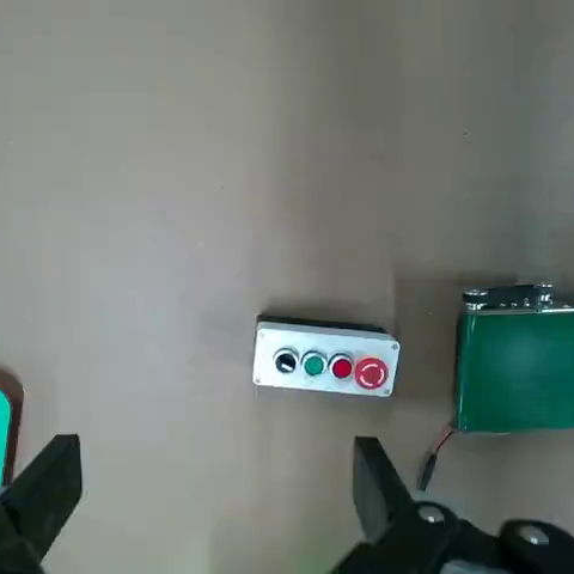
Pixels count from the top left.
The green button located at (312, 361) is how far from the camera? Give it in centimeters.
54.4 cm
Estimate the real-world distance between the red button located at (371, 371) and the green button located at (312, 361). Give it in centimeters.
6.8 cm
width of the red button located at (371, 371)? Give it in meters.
0.037 m
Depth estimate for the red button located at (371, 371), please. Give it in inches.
21.1 in
